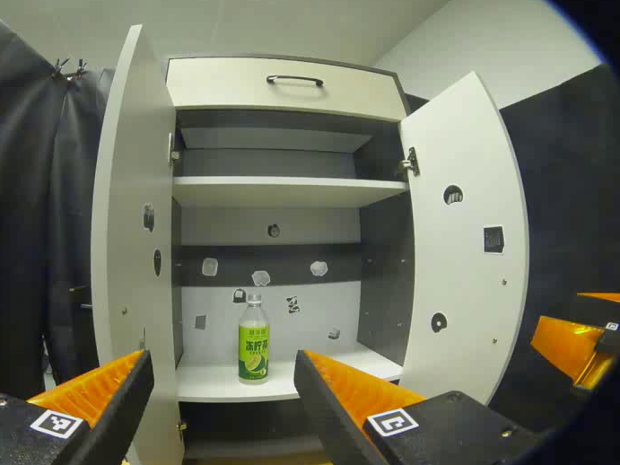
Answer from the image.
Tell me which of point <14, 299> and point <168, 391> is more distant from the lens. Point <14, 299>
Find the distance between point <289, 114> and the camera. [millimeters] 513mm
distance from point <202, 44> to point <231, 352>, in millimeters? 2306mm
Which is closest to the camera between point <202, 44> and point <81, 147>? Point <81, 147>
